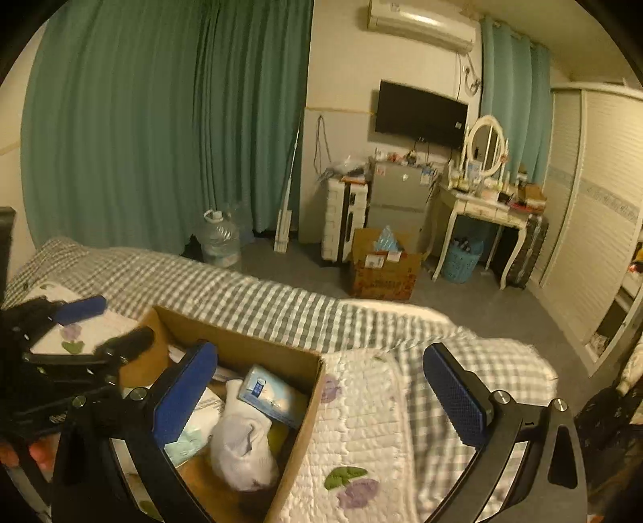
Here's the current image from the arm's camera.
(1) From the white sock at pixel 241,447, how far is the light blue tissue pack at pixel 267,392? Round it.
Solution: 7 centimeters
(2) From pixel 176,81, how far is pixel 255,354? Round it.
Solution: 201 centimeters
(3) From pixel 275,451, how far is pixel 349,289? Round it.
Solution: 145 centimeters
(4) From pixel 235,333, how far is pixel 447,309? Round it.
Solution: 158 centimeters
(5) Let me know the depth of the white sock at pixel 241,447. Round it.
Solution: 16 centimeters
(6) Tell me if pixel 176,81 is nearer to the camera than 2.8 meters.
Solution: Yep
